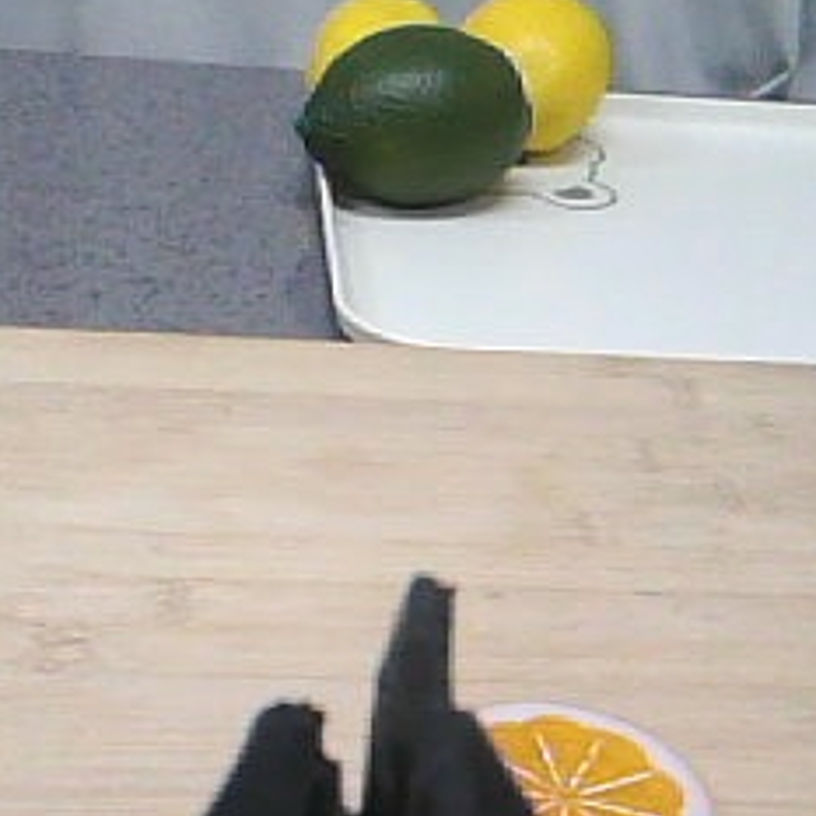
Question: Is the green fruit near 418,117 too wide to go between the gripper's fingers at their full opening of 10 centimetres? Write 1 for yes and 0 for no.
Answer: 0

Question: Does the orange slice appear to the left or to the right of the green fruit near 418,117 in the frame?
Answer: right

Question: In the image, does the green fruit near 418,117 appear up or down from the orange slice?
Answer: up

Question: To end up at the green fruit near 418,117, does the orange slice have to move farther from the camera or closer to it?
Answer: farther

